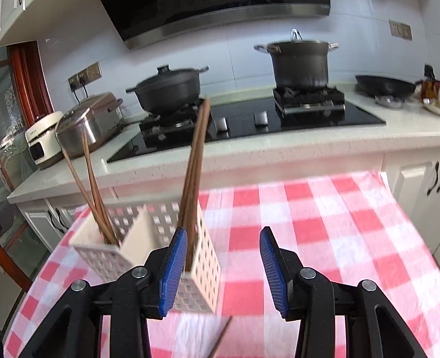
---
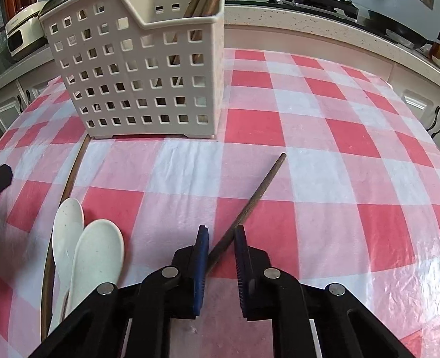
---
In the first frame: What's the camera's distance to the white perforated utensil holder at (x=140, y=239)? 22.2 cm
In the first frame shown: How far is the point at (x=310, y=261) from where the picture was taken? 27.5 cm
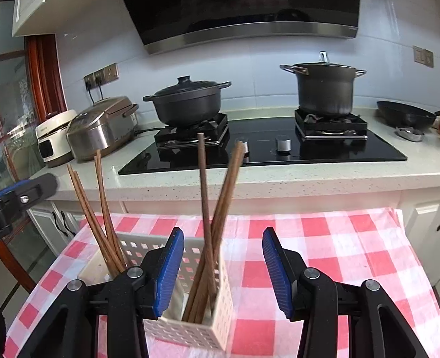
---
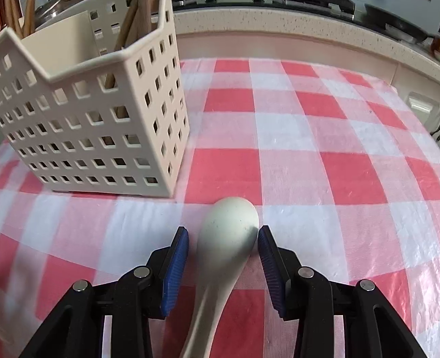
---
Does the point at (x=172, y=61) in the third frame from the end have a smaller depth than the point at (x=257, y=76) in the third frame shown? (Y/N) Y
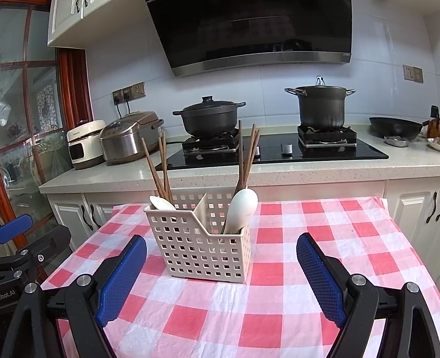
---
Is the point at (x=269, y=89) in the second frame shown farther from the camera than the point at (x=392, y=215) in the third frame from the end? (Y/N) N
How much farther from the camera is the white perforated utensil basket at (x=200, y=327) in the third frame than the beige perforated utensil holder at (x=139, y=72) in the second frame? 2.2 cm
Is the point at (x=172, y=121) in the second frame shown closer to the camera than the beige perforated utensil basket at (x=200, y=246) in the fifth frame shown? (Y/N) Y
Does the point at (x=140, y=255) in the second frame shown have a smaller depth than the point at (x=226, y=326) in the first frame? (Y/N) Y
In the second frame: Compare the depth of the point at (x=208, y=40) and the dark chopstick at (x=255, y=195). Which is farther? the dark chopstick at (x=255, y=195)
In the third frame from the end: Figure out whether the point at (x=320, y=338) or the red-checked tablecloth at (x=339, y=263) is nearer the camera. the point at (x=320, y=338)
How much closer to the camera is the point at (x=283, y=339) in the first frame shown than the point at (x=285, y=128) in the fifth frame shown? 84.8 cm
